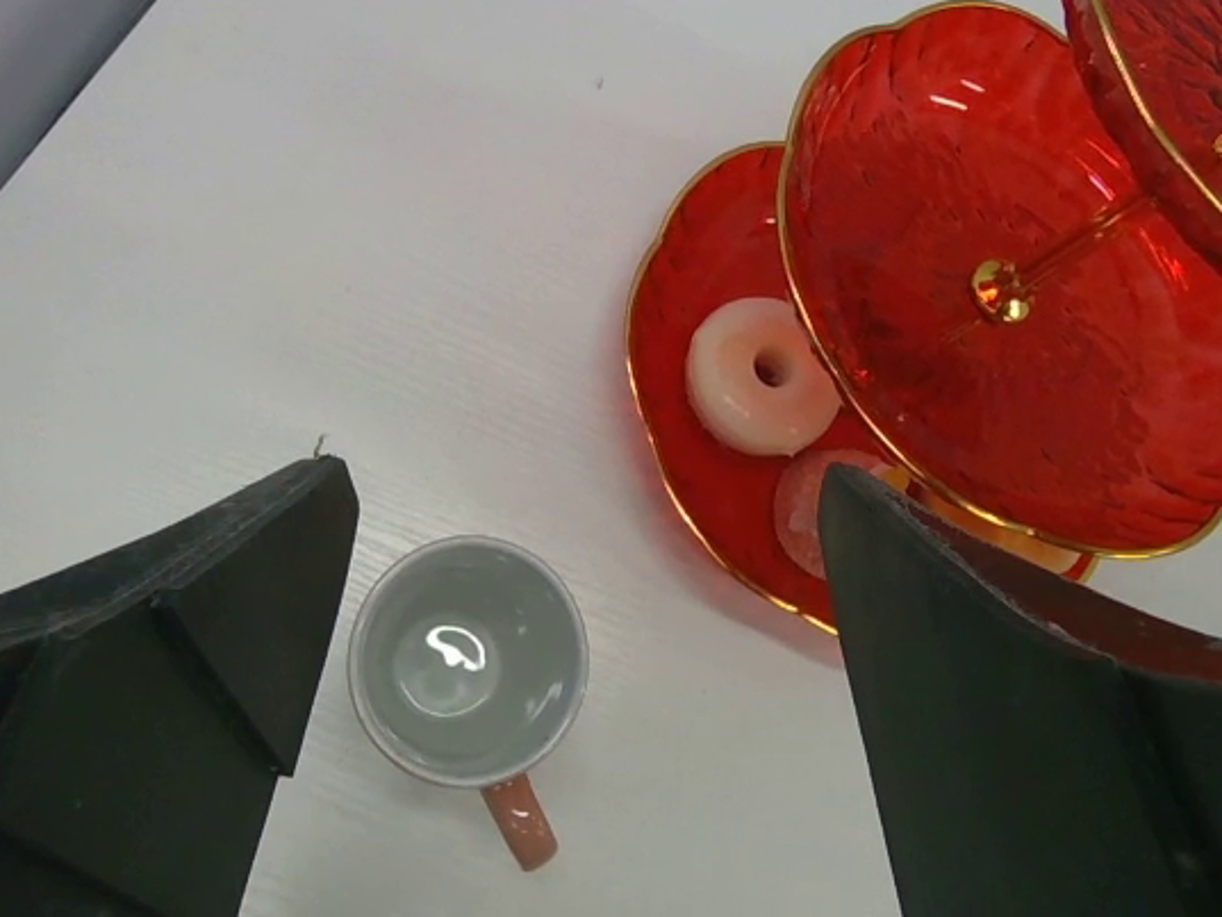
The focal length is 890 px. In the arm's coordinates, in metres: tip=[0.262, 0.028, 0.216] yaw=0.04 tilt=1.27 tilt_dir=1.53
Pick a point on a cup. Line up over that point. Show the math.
Cup: pixel (469, 642)
Going straight down, the gripper lands at: (490, 587)
Gap right in the image ~ -0.004 m
Gap up in the image ~ -0.015 m
Image right, in the arm's axes = (cos(yaw), sin(yaw)) = (cos(0.04), sin(0.04)) = (0.999, 0.040)
Image up, in the arm's axes = (-sin(yaw), cos(yaw)) = (-0.040, 0.999)
Move = gap right * image right + gap up * image up = -0.004 * (0.999, 0.040) + (-0.015) * (-0.040, 0.999) = (-0.003, -0.015) m
Goal = tip + move = (0.262, 0.028) + (-0.003, -0.015) = (0.259, 0.013) m
Length of the move = sqrt((-0.003)**2 + (-0.015)**2) = 0.015 m
Lined up before moving (within 0.02 m)? 0.015 < 0.02, so yes
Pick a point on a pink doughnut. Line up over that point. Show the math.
Pink doughnut: pixel (763, 392)
Going straight down, the gripper lands at: (490, 587)
Gap right in the image ~ 0.113 m
Gap up in the image ~ 0.090 m
Image right, in the arm's axes = (cos(yaw), sin(yaw)) = (cos(0.04), sin(0.04)) = (0.999, 0.040)
Image up, in the arm's axes = (-sin(yaw), cos(yaw)) = (-0.040, 0.999)
Move = gap right * image right + gap up * image up = 0.113 * (0.999, 0.040) + 0.090 * (-0.040, 0.999) = (0.109, 0.094) m
Goal = tip + move = (0.262, 0.028) + (0.109, 0.094) = (0.371, 0.122) m
Length of the move = sqrt(0.109**2 + 0.094**2) = 0.144 m
Lined up before moving (within 0.02 m)? 0.144 >= 0.02, so no
